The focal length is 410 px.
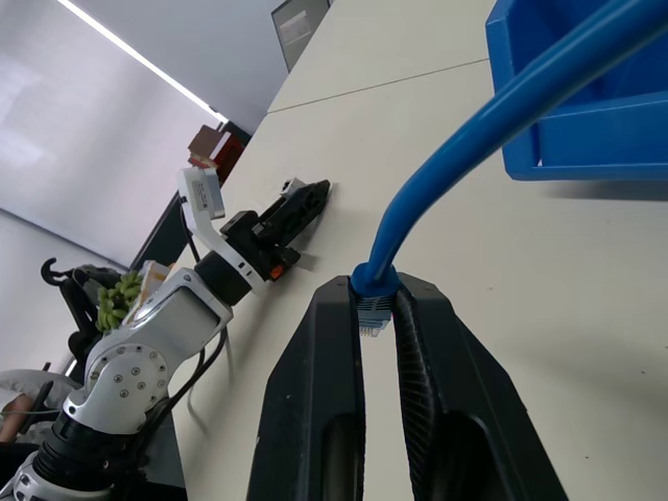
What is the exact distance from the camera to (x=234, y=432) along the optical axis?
30.7 cm

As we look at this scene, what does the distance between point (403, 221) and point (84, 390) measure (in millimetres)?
306

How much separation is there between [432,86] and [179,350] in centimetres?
28.2

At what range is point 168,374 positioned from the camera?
0.309m

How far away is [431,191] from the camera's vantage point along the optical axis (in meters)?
0.066

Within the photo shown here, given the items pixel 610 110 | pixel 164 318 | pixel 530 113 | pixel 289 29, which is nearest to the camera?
pixel 530 113

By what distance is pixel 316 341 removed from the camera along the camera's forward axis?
6.9 centimetres

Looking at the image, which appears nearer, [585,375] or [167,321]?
[585,375]

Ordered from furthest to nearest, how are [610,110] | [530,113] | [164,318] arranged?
[164,318] > [610,110] > [530,113]

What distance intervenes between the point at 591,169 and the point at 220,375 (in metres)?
0.327

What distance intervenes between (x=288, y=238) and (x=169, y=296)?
107 millimetres

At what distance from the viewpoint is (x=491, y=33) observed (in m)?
0.161

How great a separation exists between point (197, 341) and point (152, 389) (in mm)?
46

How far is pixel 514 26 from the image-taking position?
15.8cm

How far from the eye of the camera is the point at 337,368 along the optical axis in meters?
0.064

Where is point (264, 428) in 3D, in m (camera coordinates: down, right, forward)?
(0.027, -0.010, 0.061)

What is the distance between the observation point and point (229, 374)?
0.360 meters

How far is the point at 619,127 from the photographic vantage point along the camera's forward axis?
0.451 feet

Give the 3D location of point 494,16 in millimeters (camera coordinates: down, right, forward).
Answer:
(-92, 65, 160)

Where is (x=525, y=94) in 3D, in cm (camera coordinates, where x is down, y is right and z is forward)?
(-2.1, 2.6, 5.5)

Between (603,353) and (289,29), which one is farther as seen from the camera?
(289,29)

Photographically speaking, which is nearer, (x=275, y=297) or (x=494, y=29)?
(x=494, y=29)

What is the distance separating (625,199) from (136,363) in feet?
1.002
